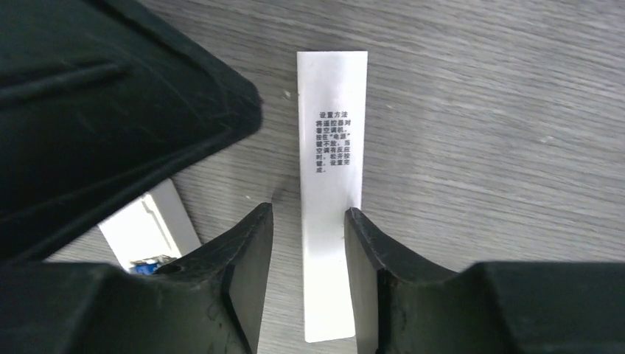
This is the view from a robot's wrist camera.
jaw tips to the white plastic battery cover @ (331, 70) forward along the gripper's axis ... 3.4 cm.
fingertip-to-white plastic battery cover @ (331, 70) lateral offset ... Right by 1.0 cm.
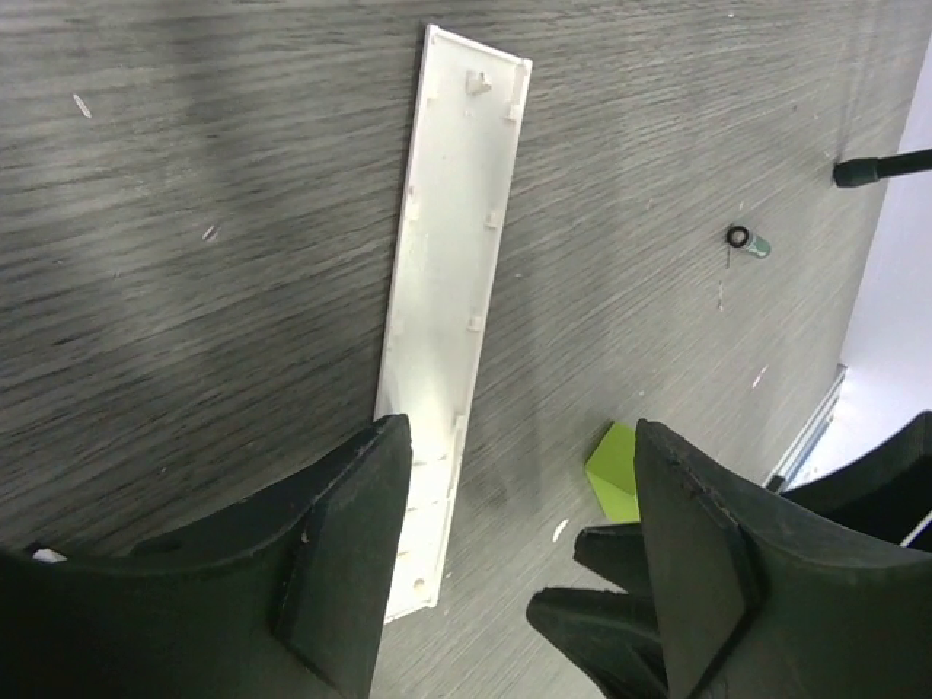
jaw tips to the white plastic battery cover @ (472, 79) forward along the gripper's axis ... 5.4 cm.
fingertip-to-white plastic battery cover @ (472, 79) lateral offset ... Left by 0.9 cm.
